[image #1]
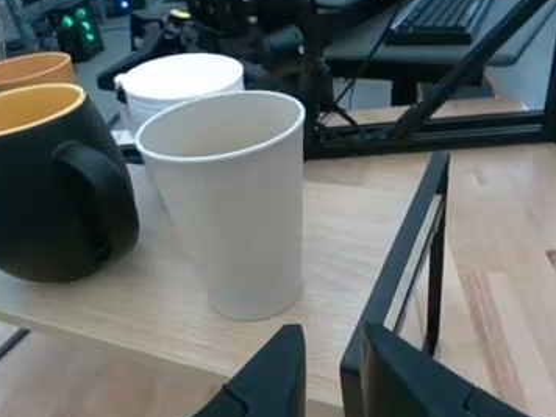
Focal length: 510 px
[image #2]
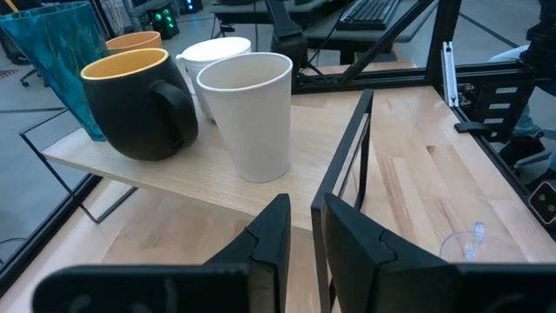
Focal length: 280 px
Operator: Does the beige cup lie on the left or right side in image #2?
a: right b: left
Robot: b
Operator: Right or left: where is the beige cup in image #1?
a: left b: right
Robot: a
